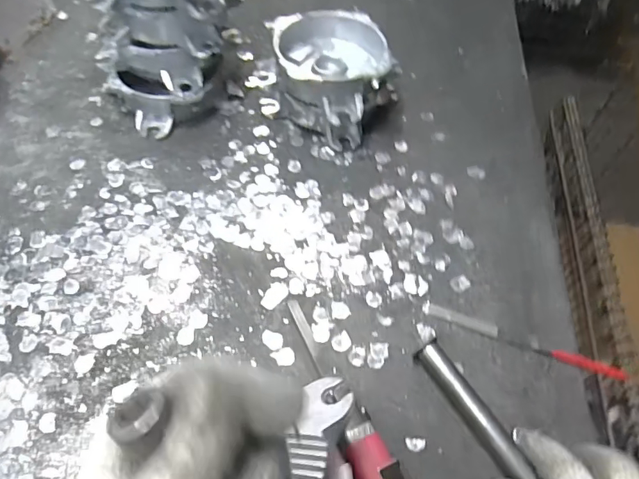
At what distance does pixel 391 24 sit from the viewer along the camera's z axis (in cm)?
74.2

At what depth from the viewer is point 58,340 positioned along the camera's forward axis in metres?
0.417

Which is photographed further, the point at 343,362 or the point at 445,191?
the point at 445,191

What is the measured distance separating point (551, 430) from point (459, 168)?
29.3 cm

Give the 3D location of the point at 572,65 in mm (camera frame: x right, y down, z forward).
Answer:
(1006, -693, 1963)

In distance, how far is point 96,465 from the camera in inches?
7.62

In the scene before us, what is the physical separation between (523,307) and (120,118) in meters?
0.501

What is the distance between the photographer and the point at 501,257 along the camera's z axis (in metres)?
0.495

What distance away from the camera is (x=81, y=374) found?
399mm

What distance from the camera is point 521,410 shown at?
0.403m

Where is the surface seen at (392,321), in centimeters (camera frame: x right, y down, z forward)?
(6.7, 7.6, 44.4)

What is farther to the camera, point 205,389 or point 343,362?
point 343,362

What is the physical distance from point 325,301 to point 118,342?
187 millimetres

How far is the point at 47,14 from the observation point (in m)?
0.686

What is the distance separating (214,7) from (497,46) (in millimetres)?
424

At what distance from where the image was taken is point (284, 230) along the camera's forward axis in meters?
0.495

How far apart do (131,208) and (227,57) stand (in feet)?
0.899

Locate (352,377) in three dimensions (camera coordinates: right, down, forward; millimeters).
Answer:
(28, 118, 412)

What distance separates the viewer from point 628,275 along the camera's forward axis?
1.348 m

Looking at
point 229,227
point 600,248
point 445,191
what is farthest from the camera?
point 600,248

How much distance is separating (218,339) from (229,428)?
0.852ft

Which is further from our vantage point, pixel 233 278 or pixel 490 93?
pixel 490 93

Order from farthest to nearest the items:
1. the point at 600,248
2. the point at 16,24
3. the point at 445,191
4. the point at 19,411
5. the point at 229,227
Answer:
the point at 600,248 → the point at 16,24 → the point at 445,191 → the point at 229,227 → the point at 19,411
